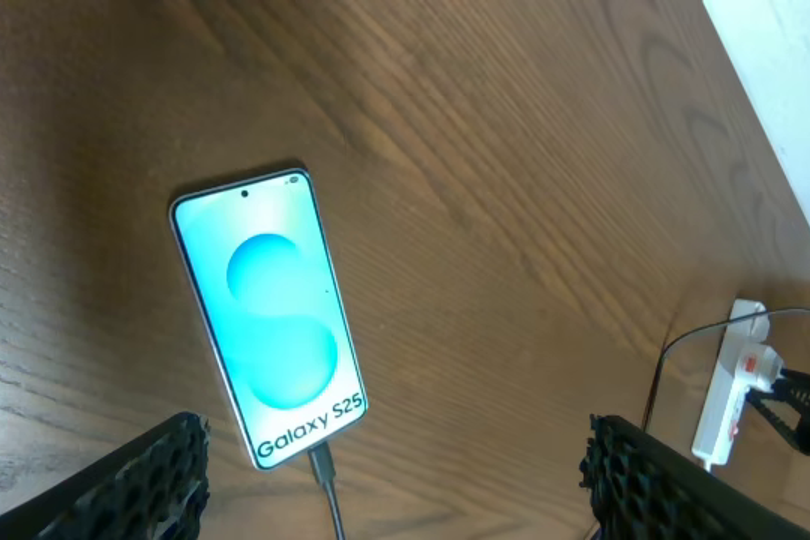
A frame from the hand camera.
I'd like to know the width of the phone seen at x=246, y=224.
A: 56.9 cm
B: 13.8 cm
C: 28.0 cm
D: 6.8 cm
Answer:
D
